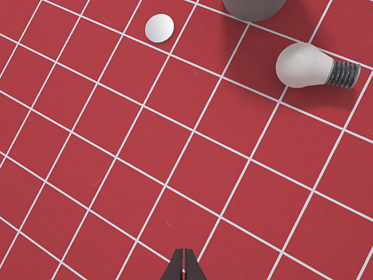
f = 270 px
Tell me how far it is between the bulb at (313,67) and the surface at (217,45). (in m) 0.077
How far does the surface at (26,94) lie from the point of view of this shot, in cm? 24.7
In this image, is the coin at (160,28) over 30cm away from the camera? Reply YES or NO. NO
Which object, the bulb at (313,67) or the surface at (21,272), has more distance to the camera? surface at (21,272)
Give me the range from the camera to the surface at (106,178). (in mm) 221
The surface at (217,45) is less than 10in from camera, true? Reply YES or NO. YES
